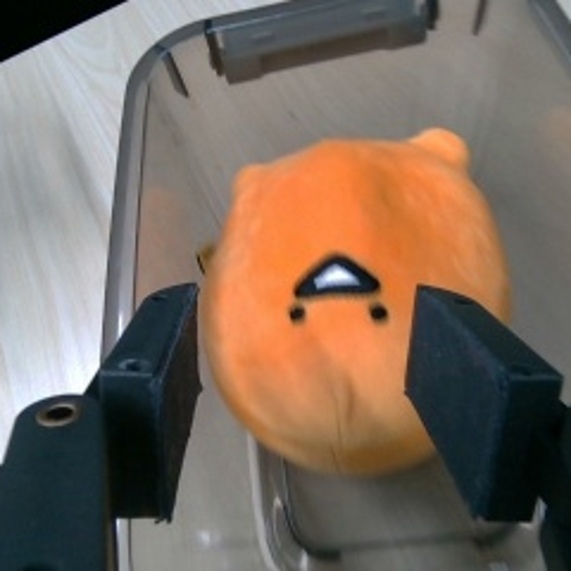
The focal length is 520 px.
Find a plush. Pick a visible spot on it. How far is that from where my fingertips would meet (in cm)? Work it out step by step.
Where the fingertips would meet: pixel (295, 325), depth ≈ 11.2 cm
Plush: pixel (358, 222), depth ≈ 18.2 cm
Ahead = object depth − fingertip depth = 18.2 − 11.2 = 7.0 cm
Right of the fingertips ≈ 2.8 cm
Down from the fingertips ≈ -3.1 cm
Total distance = √(ahead² + right² + down²) = √(7.0² + 2.8² + (-3.1)²) = 8.2 cm
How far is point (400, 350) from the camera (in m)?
0.16
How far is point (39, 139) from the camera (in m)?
0.41
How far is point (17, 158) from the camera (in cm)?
40.0
